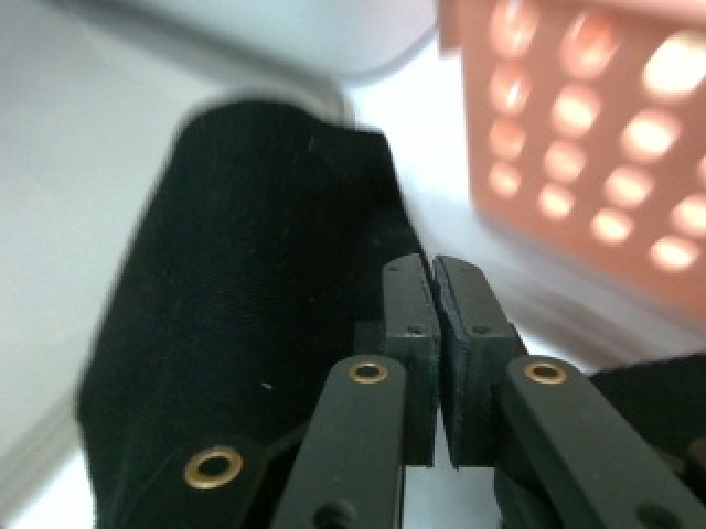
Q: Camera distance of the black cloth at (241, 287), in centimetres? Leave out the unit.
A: 13
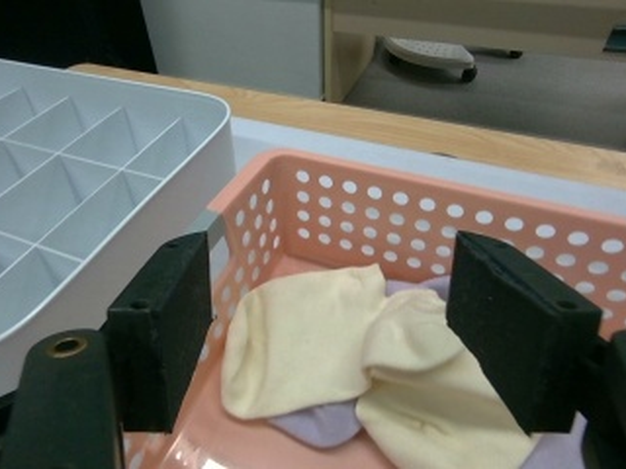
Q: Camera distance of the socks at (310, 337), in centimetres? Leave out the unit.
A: 23
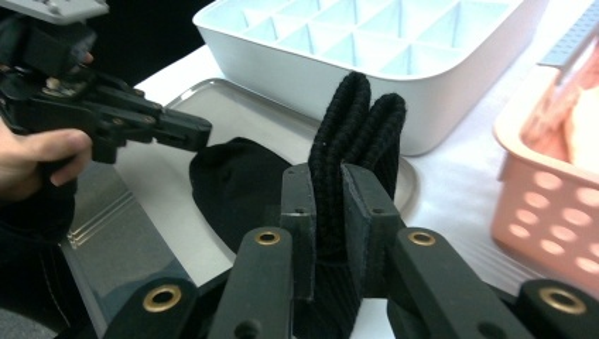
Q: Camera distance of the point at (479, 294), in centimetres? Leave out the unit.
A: 5
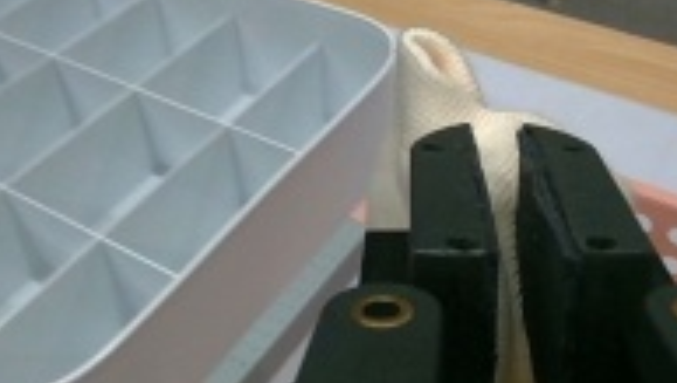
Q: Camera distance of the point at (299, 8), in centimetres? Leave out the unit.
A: 40
